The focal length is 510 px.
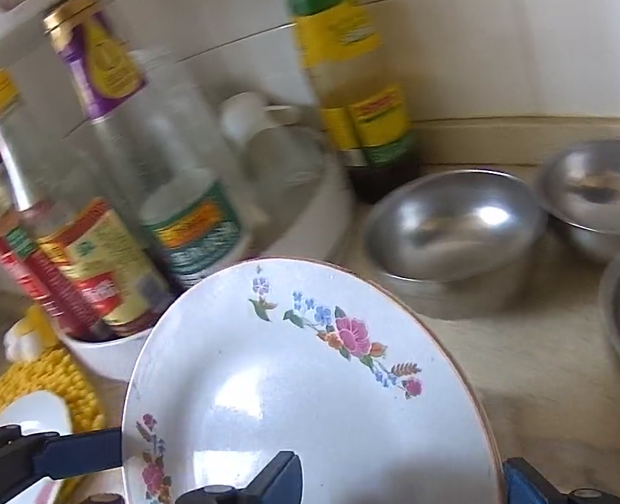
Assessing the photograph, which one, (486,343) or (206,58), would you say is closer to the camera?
(486,343)

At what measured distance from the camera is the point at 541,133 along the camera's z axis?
0.39 meters

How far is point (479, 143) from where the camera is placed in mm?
430

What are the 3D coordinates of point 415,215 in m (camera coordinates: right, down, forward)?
(0.070, -0.025, 0.344)

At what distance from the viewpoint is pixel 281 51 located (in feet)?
1.58

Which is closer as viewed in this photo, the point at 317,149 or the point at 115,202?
the point at 115,202

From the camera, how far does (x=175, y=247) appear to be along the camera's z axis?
33.3 centimetres

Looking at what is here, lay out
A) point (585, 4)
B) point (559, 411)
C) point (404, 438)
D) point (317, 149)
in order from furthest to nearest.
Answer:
point (317, 149)
point (585, 4)
point (559, 411)
point (404, 438)

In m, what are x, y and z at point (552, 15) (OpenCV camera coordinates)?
(0.173, -0.189, 0.336)

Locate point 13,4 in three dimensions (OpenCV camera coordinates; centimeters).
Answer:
(-18.1, -15.3, 24.6)

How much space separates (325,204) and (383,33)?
16.6 cm

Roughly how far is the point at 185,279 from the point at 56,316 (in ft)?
0.40

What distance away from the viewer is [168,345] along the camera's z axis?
0.18 meters

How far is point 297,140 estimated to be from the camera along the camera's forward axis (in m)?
0.43

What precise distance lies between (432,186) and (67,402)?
336 millimetres

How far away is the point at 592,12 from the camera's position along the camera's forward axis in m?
0.32

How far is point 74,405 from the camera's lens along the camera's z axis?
1.260ft

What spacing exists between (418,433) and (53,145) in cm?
29.3

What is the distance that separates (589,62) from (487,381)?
10.40 inches

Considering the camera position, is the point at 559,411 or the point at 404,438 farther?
the point at 559,411

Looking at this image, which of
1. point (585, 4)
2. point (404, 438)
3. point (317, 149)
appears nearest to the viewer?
point (404, 438)

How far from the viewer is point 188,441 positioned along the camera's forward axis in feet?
0.59

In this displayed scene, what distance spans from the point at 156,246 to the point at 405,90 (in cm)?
25.7
